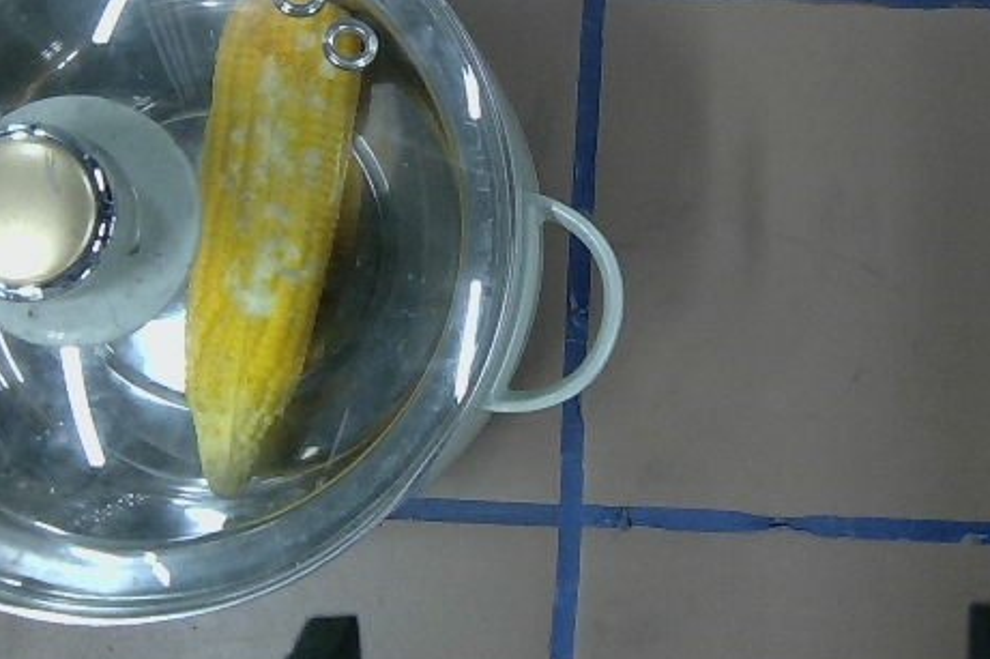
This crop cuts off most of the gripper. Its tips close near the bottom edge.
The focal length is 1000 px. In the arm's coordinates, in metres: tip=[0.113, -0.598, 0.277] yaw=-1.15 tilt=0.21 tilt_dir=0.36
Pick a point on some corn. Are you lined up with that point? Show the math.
Corn: pixel (275, 142)
Spot straight below the gripper: (607, 466)
Offset right in the picture: about -0.115 m
Offset up in the picture: about 0.124 m
Picture right, in the arm's axes = (cos(yaw), sin(yaw)) = (cos(-1.15), sin(-1.15)) = (0.408, -0.913)
Picture up, in the arm's axes = (-sin(yaw), cos(yaw)) = (0.913, 0.408)
Move = offset right * picture right + offset up * picture up = -0.115 * (0.408, -0.913) + 0.124 * (0.913, 0.408) = (0.066, 0.156) m
Goal = tip + move = (0.113, -0.598) + (0.066, 0.156) = (0.179, -0.442) m
Length of the move = sqrt(0.066^2 + 0.156^2) = 0.169 m
Lined up (within 0.02 m)? 0.169 >= 0.02, so no
